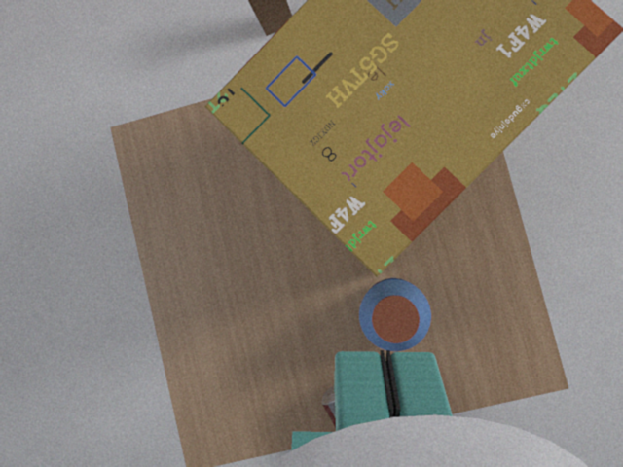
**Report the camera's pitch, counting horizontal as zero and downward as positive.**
82 deg

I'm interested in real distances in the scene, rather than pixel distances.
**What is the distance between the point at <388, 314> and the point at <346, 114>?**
179 mm

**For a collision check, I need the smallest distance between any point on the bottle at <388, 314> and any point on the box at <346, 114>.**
6 mm

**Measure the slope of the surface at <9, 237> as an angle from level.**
0 deg

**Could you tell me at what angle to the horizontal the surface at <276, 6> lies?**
90 deg

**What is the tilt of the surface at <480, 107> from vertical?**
90 deg

